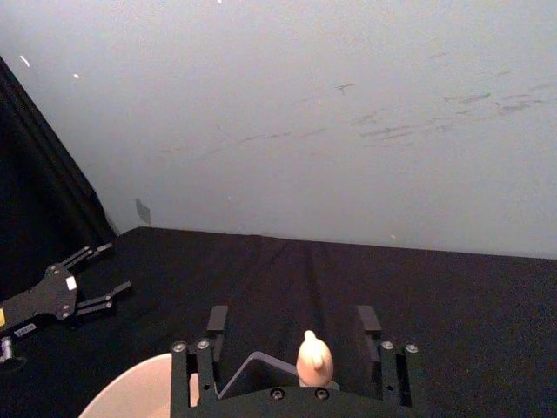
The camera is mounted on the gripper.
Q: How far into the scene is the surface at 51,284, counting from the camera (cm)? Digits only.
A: 38.1
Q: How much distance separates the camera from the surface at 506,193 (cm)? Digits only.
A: 34.8
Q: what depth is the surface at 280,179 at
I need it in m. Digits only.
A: 0.521
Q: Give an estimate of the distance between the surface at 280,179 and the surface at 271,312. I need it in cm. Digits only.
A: 19.7
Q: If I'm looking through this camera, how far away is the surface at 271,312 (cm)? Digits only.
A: 42.9
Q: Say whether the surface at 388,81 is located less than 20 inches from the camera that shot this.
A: yep
